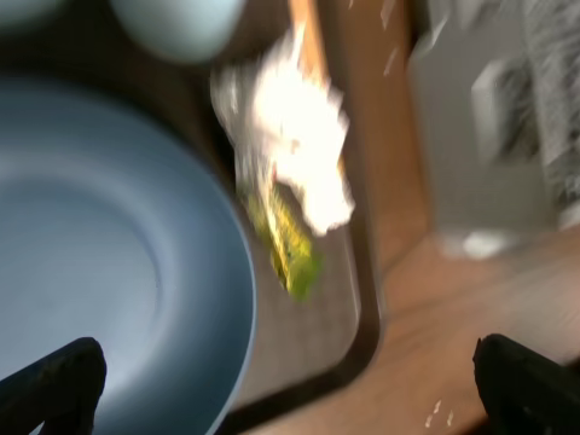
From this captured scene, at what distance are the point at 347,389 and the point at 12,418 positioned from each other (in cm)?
26.3

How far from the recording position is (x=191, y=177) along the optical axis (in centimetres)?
19.6

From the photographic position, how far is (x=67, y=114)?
170mm

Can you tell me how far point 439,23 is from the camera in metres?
0.284

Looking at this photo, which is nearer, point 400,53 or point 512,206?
point 512,206

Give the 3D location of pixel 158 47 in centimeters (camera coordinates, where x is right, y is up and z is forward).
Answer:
(-7.7, 9.9, 22.9)

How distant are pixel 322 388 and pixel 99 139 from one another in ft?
0.720

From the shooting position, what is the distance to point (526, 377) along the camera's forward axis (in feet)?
0.248

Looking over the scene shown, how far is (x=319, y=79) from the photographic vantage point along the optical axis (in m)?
0.268

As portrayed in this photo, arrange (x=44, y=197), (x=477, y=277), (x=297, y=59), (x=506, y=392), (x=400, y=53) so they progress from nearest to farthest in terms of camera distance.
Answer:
(x=506, y=392), (x=44, y=197), (x=297, y=59), (x=400, y=53), (x=477, y=277)

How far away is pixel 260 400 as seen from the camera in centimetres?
26.3

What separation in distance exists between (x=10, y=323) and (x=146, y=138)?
122mm

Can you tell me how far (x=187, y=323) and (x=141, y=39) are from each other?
167mm

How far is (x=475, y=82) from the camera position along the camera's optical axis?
27.1 centimetres

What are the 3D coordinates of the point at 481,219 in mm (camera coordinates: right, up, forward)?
(141, -1, 288)

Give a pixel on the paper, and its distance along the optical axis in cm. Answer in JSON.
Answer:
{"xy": [300, 133], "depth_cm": 24.1}

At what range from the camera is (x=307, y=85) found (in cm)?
23.3
